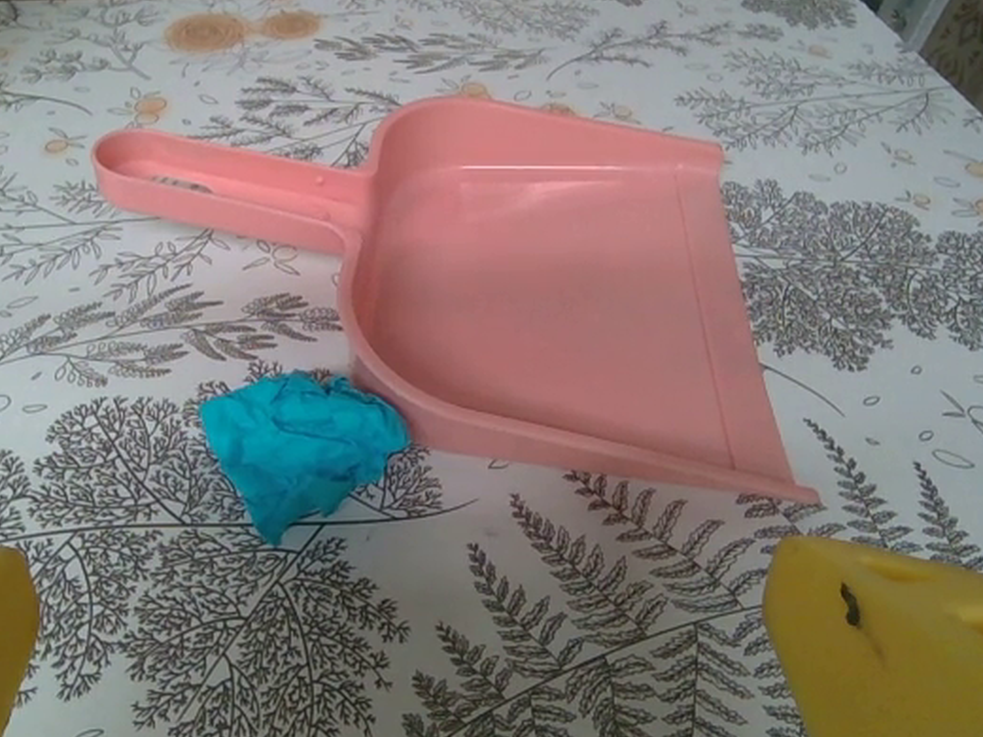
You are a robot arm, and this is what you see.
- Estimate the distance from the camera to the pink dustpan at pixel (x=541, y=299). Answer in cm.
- 23.7 cm
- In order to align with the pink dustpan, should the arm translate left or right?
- right
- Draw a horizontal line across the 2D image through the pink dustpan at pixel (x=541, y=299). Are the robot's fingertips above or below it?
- below
